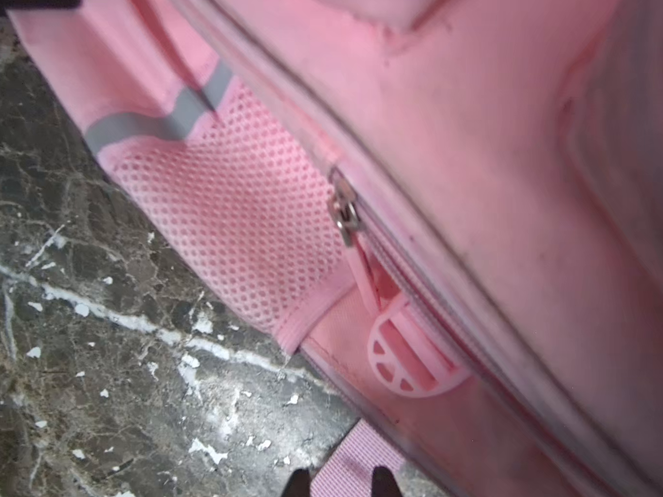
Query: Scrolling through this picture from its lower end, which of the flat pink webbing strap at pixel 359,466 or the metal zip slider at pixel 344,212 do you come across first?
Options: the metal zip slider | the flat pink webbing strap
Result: the flat pink webbing strap
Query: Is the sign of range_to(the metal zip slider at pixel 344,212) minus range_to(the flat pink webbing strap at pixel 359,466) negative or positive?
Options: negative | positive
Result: negative
